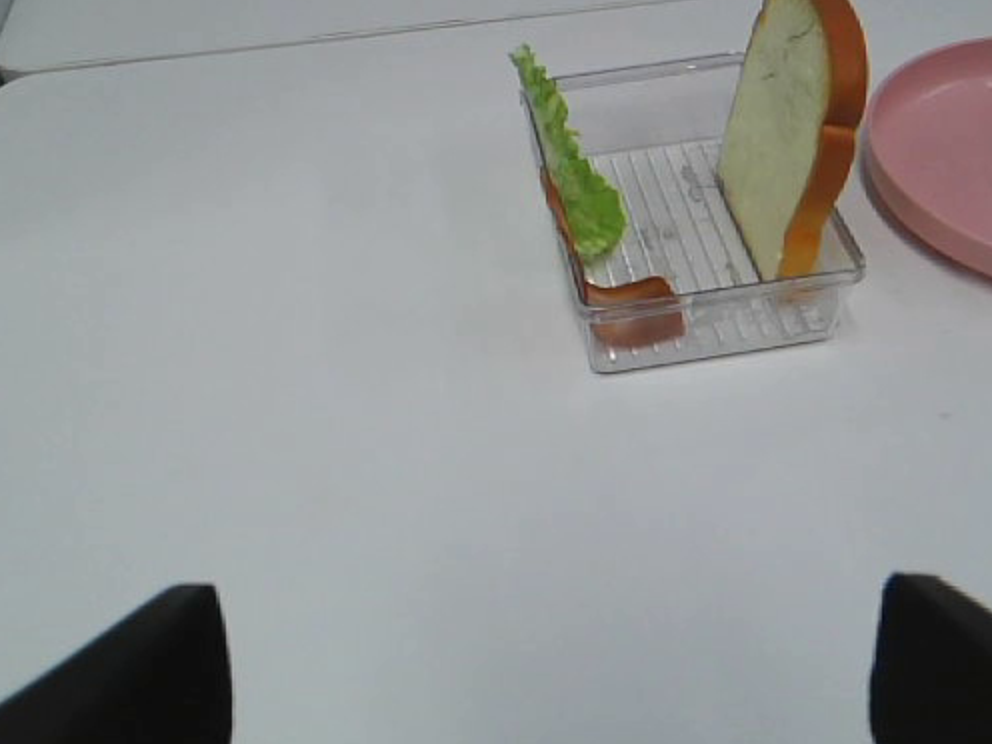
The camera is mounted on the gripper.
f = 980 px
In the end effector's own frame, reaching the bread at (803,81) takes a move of 12.0 centimetres right, 4.3 centimetres up and 36.3 centimetres forward.
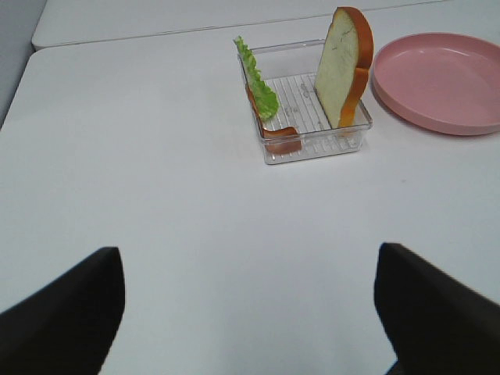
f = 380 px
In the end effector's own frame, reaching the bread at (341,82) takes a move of 11.8 centimetres right, 0.5 centimetres up and 37.7 centimetres forward.
